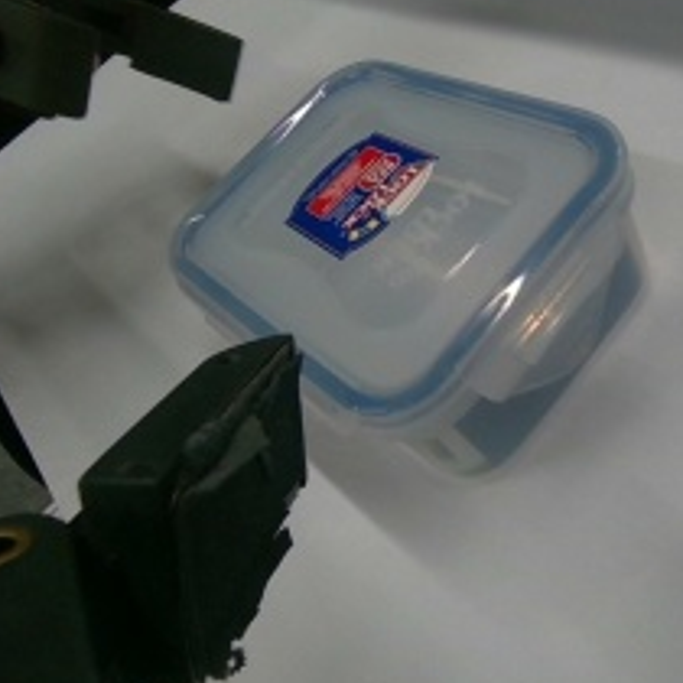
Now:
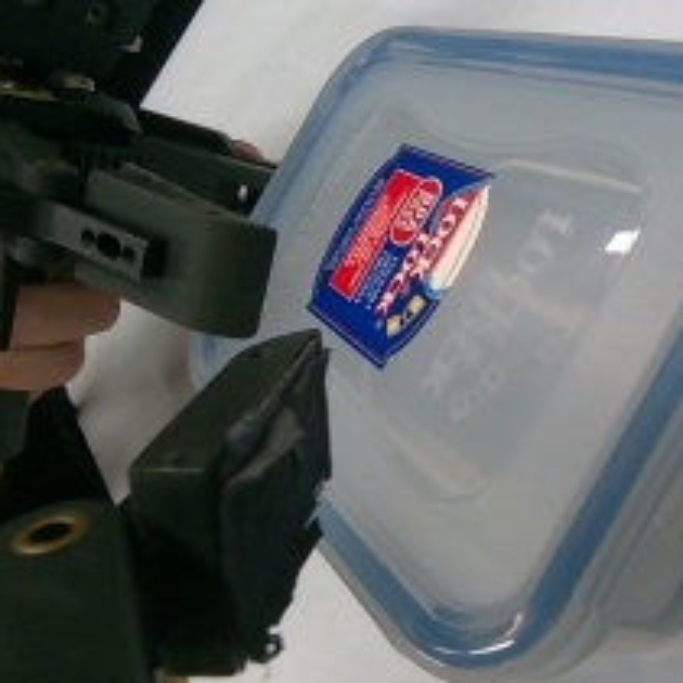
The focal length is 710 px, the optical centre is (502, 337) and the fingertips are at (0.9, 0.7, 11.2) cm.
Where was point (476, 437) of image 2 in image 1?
[404, 296]
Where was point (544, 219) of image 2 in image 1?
[467, 185]
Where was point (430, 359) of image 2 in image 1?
[378, 254]
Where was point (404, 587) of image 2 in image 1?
[338, 376]
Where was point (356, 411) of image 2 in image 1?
[317, 284]
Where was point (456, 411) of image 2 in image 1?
[393, 282]
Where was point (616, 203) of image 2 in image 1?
[509, 182]
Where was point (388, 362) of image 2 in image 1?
[347, 256]
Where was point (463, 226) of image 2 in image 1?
[412, 183]
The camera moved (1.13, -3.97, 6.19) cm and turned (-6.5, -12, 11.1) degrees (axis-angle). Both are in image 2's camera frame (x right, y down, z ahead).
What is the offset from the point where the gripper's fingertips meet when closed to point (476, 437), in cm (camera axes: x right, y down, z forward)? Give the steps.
Same point in image 1: (404, 296)
Lens distortion: small
Corrected for the turn = (404, 296) rotated by (6.5, 12, -11.1) degrees = (538, 221)
Shift in y = 221 − 437 = -216 px
Pixels from centre = 221 − 337 = -116 px
Depth = (focal length × move down − pixels from centre × move ahead) / shift = (710 × (-3.97) − (-116) × 6.19) / (-216) = (-2818.7 − (-718.04)) / (-216) = -2100.66 / (-216) = 9.7 cm
Right of the camera = (x − centre x) × depth / focal length = (476 − 502) × 9.7 / 710 = -0.4 cm
Down from the camera = (y − centre y) × depth / focal length = (437 − 337) × 9.7 / 710 = 1.4 cm
Offset = (right, down, depth) − fingertips = (-0.4, 1.4, 9.7) − (0.9, 0.7, 11.2) = (-1.3, 0.7, -1.5) cm
Between the fingers? yes
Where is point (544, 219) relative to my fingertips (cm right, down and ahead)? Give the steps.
Same point in image 1: (467, 185)
Lens distortion: small
Corrected for the turn = (467, 185) rotated by (6.5, 12, -11.1) degrees = (579, 92)
Shift in y = 92 − 219 = -127 px
Pixels from centre = 92 − 337 = -245 px
Depth = (focal length × move down − pixels from centre × move ahead) / shift = (710 × (-3.97) − (-245) × 6.19) / (-127) = (-2818.7 − (-1516.55)) / (-127) = -1302.15 / (-127) = 10.3 cm
Right of the camera = (x − centre x) × depth / focal length = (544 − 502) × 10.3 / 710 = 0.6 cm
Down from the camera = (y − centre y) × depth / focal length = (219 − 337) × 10.3 / 710 = -1.7 cm
Offset = (right, down, depth) − fingertips = (0.6, -1.7, 10.3) − (0.9, 0.7, 11.2) = (-0.3, -2.4, -0.9) cm
Between the fingers? no
